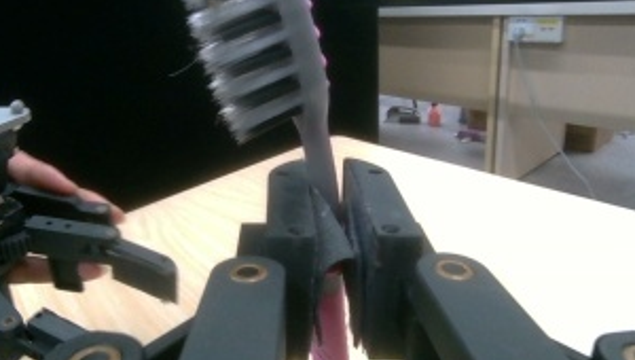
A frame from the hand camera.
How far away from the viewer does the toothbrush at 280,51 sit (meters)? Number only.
0.082
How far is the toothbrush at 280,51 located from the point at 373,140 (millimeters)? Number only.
1536
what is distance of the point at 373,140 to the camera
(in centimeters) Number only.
160.1
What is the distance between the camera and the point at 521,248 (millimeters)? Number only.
419
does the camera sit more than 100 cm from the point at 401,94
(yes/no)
Yes
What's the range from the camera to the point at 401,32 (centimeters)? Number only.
194.1
